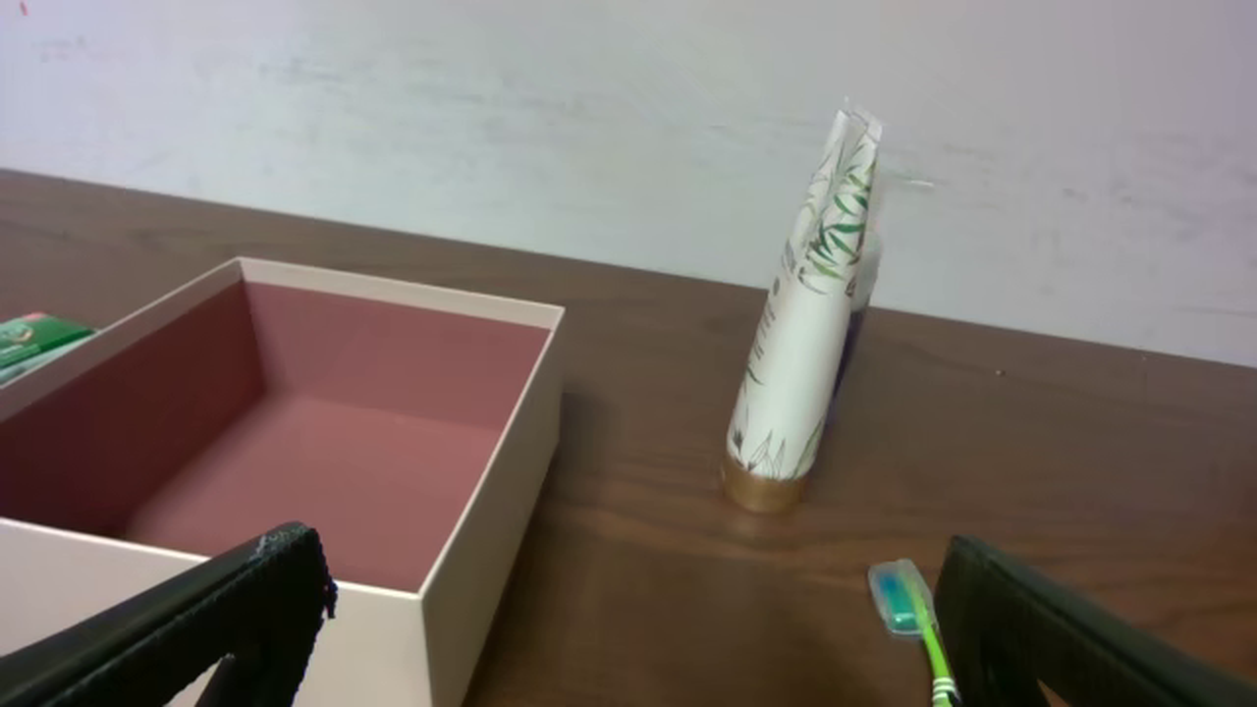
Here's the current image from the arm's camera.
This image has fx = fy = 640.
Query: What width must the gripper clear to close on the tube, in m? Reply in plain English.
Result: Best guess: 0.039m.
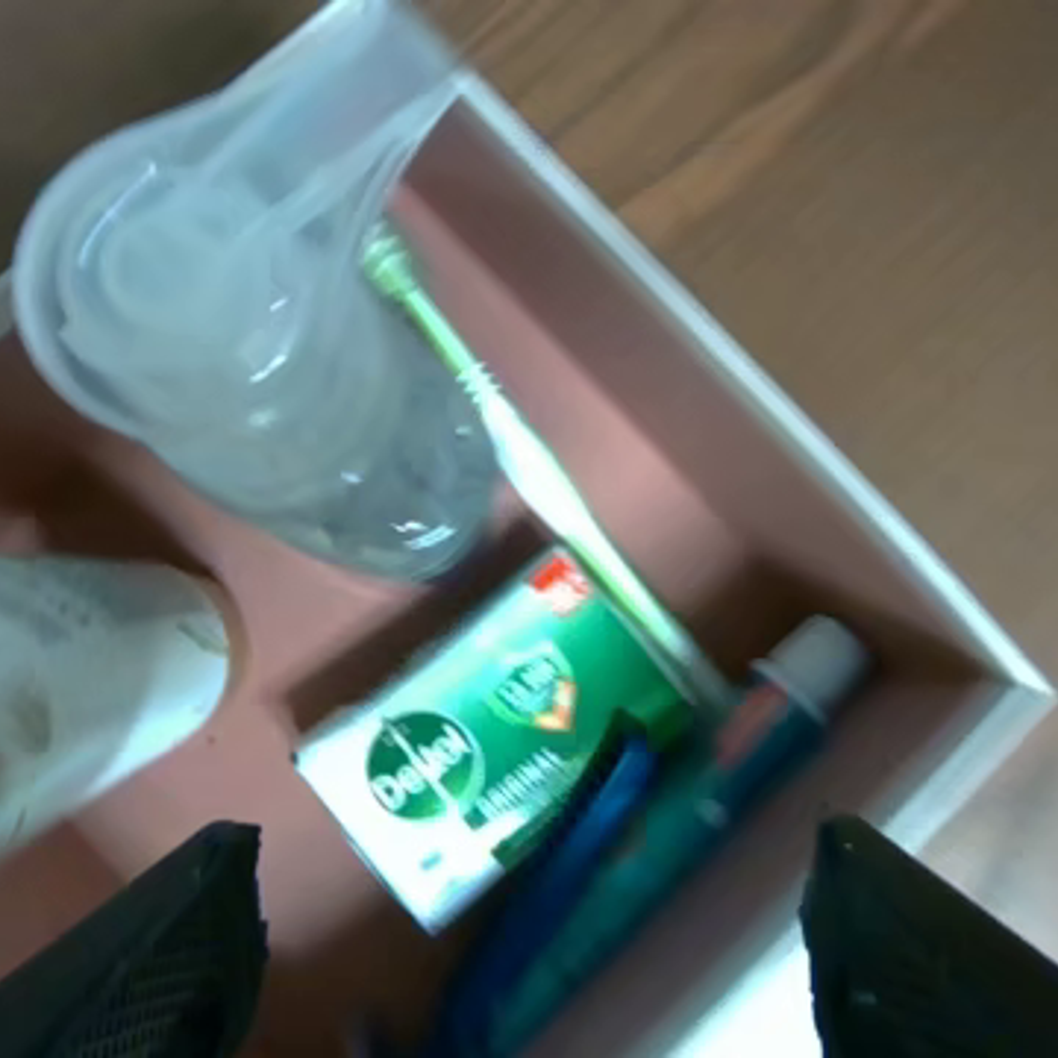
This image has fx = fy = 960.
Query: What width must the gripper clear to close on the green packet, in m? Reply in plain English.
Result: Best guess: 0.051m.
